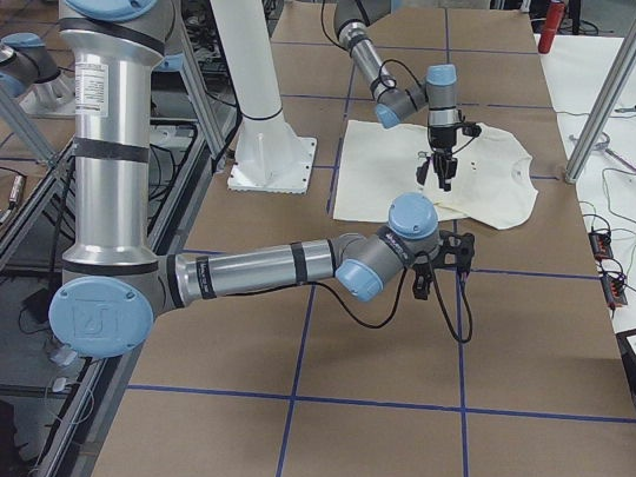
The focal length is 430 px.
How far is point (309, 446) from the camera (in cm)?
96.2
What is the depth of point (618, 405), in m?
1.014
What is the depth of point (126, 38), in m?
0.522
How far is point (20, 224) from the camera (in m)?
1.407
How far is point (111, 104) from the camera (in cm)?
54.1
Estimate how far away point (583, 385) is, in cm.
104.3
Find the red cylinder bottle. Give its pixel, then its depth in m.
(554, 19), 1.988 m
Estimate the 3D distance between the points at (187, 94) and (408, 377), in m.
1.008
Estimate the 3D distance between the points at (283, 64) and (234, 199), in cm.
80.7
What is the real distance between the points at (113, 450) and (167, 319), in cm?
32.8
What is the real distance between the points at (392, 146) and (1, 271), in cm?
130.3
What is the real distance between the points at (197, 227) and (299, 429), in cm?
70.3
